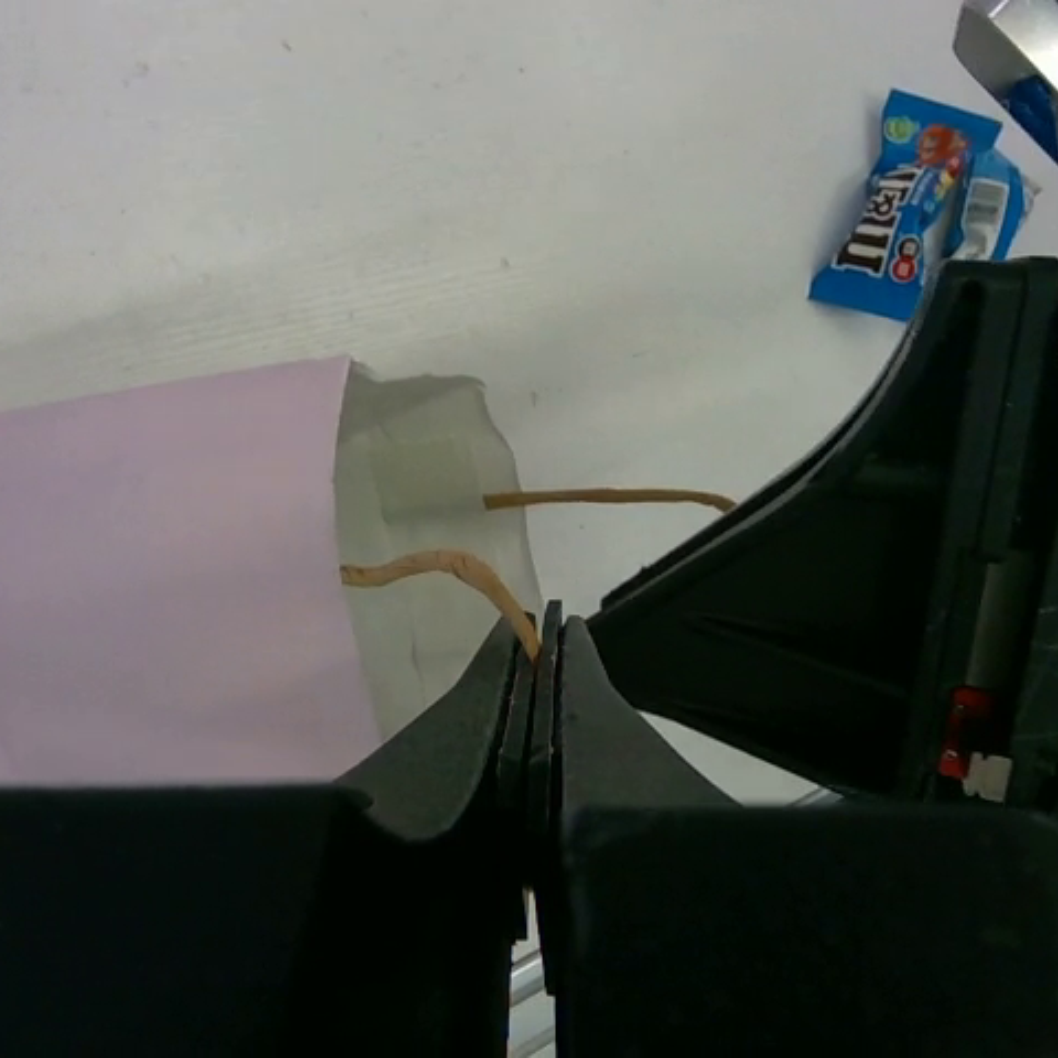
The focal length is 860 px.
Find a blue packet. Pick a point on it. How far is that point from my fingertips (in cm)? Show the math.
Where the fingertips would meet: pixel (537, 678), depth ≈ 14.8 cm
Blue packet: pixel (876, 274), depth ≈ 46.9 cm
Forward = object depth - fingertip depth = 46.9 - 14.8 = 32.1 cm
Right of the fingertips ≈ 16.8 cm
Down from the fingertips ≈ -16.8 cm
Distance = √(forward² + right² + down²) = √(32.1² + 16.8² + (-16.8)²) = 39.9 cm
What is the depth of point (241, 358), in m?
0.367
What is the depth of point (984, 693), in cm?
15.2
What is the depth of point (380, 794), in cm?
7.6
